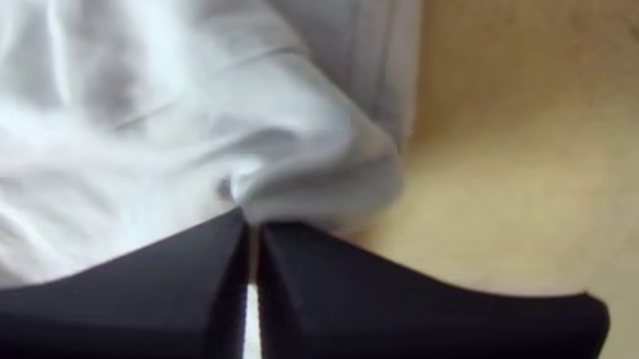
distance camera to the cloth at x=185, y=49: 10.3 centimetres
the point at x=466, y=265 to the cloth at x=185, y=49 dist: 8.8 centimetres
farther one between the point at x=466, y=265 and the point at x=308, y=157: the point at x=466, y=265
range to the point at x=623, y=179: 10.8 centimetres
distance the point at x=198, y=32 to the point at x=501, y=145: 7.2 centimetres
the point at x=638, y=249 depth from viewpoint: 11.6 centimetres
